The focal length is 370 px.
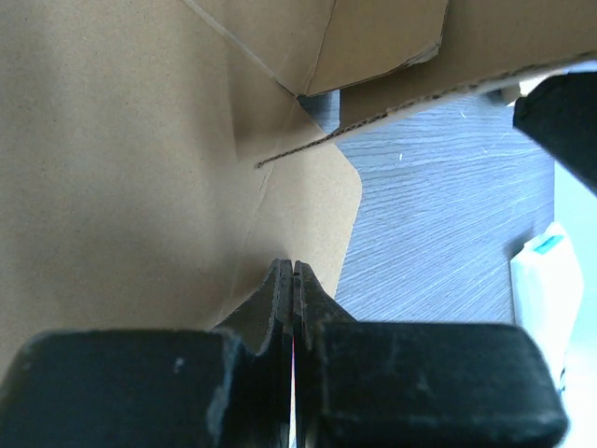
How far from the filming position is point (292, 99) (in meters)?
0.155

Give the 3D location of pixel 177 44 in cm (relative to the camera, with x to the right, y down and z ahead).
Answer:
(-4.0, -5.9, 11.9)

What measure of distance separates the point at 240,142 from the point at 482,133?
0.794ft

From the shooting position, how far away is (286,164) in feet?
0.507

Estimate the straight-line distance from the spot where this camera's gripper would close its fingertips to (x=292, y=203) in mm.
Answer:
29

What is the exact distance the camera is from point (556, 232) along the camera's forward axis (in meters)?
0.383

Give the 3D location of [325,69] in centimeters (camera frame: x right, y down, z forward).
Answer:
(1.1, -6.6, 15.4)

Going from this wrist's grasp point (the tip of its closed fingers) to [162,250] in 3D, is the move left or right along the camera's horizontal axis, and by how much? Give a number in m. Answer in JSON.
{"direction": "left", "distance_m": 0.041}

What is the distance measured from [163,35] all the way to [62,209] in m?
0.062

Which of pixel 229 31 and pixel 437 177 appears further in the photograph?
pixel 437 177

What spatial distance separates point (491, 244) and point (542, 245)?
0.258 feet

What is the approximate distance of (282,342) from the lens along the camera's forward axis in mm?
77

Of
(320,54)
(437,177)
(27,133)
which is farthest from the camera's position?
(437,177)

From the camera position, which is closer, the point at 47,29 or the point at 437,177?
the point at 47,29

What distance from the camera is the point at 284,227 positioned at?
0.510ft

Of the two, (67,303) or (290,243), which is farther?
(290,243)

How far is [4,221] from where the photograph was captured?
9.1 centimetres

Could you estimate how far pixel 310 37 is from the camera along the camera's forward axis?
0.159 m

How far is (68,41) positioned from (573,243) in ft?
2.022

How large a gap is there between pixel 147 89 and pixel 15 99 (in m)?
0.034

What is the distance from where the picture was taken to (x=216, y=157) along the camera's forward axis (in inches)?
5.16

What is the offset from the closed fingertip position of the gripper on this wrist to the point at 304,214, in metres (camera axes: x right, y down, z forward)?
(0.006, -0.023, 0.014)

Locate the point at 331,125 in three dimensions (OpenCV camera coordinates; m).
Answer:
(0.015, -0.048, 0.174)

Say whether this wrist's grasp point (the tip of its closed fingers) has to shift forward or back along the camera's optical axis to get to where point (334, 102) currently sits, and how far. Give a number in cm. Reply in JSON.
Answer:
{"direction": "forward", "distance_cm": 2.6}

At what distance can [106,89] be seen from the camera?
0.105 metres

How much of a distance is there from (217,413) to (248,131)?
0.399 feet

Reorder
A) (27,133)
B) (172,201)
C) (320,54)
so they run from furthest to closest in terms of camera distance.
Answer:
(320,54)
(172,201)
(27,133)
